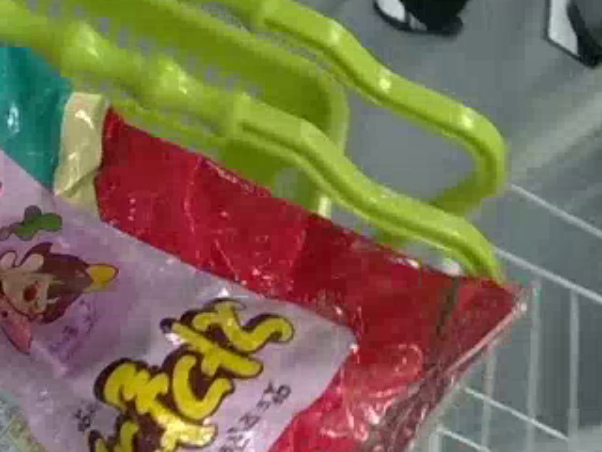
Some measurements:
Query: Does the gap between the lens and the spot at x=518, y=174 exceed 6 inches? Yes or no?
Result: yes
Query: What's the distance to the raised handles seen at x=260, y=134 from the camera position, in inches? Round it.
Result: 7
Query: The spot at x=505, y=55 closer than 120 inches to the lens? Yes or no?
Result: yes
Query: Give me the depth of the spot at x=175, y=98. In inches, please. Round it.
Result: 6
